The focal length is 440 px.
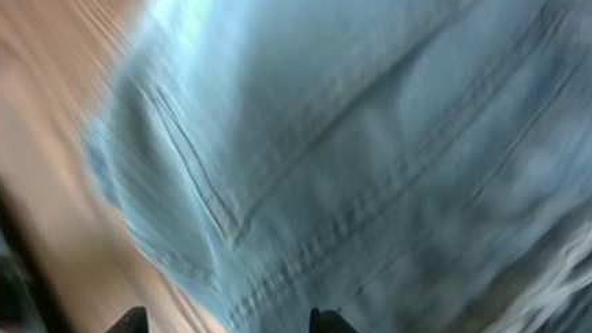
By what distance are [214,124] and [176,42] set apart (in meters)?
0.08

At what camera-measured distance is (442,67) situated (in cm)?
20.6

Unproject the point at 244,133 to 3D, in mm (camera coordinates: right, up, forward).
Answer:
(-30, 19, 252)

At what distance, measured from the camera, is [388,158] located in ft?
0.70

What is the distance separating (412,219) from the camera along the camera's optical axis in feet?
0.67

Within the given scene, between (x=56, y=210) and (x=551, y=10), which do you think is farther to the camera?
(x=56, y=210)

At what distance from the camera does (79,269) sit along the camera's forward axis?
0.36 meters

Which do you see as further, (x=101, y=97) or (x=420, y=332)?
(x=101, y=97)

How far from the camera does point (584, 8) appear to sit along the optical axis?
0.18 meters

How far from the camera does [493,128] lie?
0.637 feet

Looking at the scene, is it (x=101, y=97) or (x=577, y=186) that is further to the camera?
(x=101, y=97)

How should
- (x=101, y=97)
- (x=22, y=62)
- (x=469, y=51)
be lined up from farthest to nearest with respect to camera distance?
(x=22, y=62), (x=101, y=97), (x=469, y=51)

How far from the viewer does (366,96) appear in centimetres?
22.2

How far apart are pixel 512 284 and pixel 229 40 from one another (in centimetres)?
19.5

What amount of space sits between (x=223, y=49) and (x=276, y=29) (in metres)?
0.04

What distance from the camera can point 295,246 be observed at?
0.751 feet

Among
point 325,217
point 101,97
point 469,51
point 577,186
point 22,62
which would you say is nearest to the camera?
point 577,186

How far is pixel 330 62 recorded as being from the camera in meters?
0.23

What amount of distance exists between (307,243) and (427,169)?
68 mm

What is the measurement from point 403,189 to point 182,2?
20.1cm

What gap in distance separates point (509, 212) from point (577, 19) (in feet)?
0.26

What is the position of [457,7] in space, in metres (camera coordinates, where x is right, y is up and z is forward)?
(0.071, 0.071, 0.206)

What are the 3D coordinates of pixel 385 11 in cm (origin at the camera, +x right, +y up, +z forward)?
(4.2, 7.5, 22.1)
